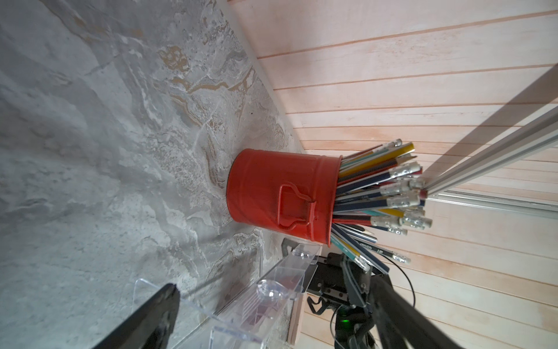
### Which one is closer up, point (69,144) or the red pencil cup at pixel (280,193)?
I'd say point (69,144).

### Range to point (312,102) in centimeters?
I'd estimate 37.0 cm.

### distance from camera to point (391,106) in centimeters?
The depth is 34.4 cm.

